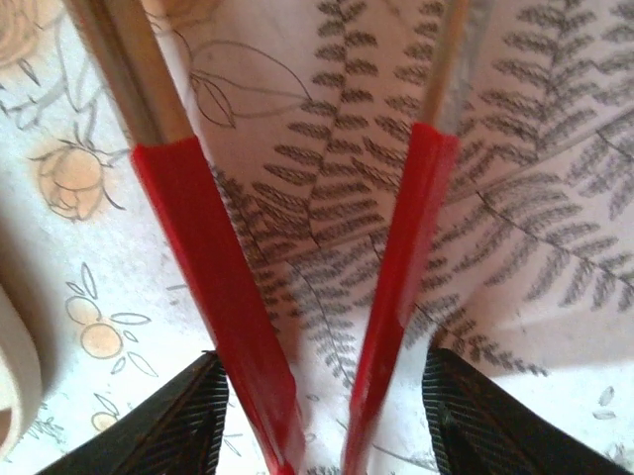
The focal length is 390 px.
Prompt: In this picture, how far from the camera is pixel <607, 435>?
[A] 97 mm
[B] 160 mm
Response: A

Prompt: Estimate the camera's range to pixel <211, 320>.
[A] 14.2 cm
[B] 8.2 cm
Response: B

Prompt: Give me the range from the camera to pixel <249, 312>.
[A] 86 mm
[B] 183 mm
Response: A

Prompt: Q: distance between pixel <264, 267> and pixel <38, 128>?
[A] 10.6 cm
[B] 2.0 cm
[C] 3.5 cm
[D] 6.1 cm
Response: D

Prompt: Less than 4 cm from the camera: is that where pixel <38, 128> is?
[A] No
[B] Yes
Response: A

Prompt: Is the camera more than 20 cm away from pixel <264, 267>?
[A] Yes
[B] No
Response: B

